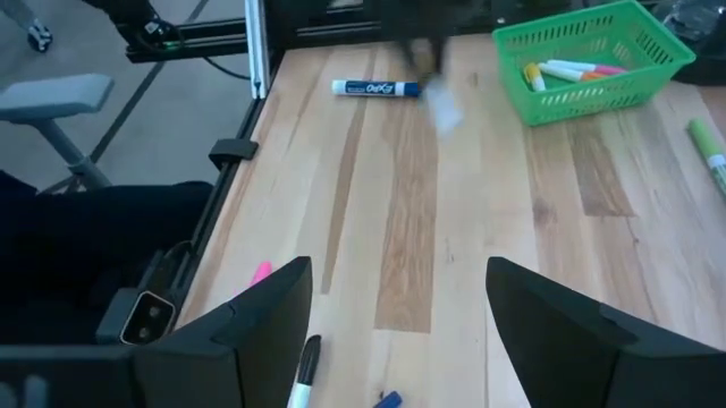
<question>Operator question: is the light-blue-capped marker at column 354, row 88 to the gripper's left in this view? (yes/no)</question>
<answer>Yes</answer>
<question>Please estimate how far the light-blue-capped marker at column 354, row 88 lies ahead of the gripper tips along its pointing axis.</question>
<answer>Approximately 0.381 metres.</answer>
